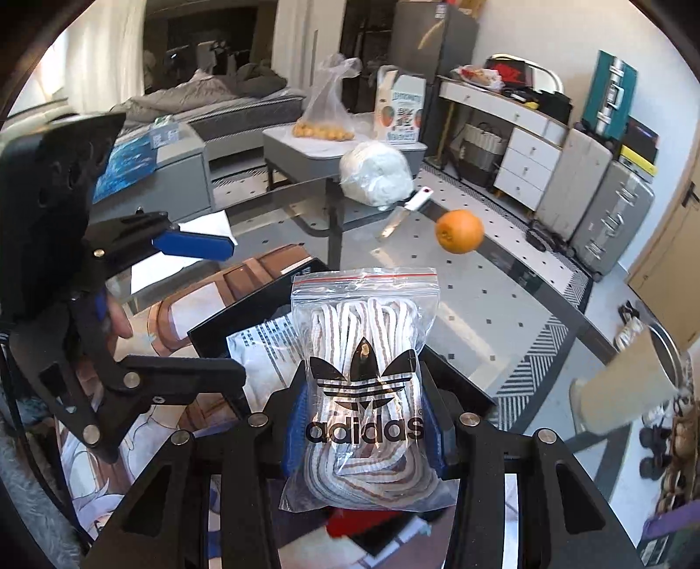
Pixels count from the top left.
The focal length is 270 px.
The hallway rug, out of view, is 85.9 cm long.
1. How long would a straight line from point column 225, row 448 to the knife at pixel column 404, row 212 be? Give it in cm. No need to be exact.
43 cm
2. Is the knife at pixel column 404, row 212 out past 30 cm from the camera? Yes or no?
yes
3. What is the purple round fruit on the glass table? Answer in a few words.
It's orange, not purple; it looks like an orange.
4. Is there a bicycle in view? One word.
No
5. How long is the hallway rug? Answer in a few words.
85.9 cm
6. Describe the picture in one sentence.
A black gripper holds a clear adidas bag of white laces over a glass table, with an orange on the table and a bed, drawers and suitcases in the room behind.
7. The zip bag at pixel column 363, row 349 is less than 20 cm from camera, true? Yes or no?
yes
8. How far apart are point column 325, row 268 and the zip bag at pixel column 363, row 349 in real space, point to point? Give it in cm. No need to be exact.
11 cm
